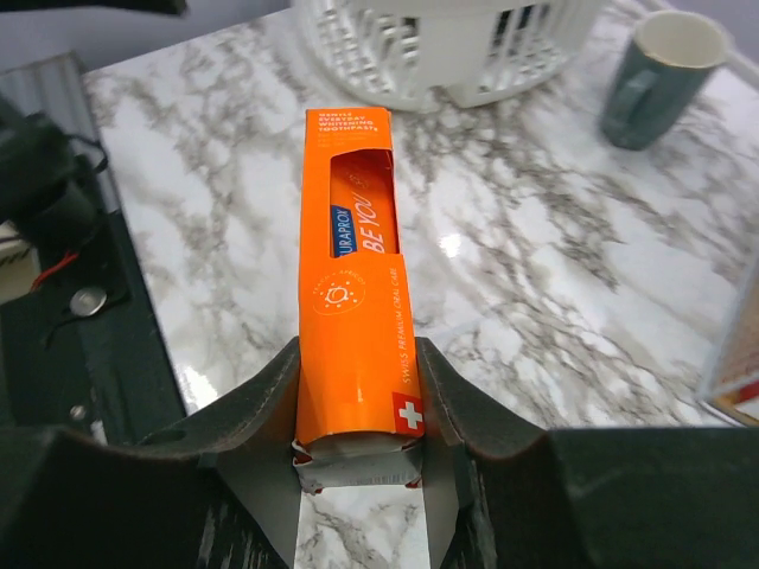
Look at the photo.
Prompt: Is the orange toothpaste box's width under 75 mm?
Response: Yes.

Prompt: Looking at this photo, what's the depth of the orange toothpaste box? Answer in a sentence.
Response: The orange toothpaste box sits about 101 mm away.

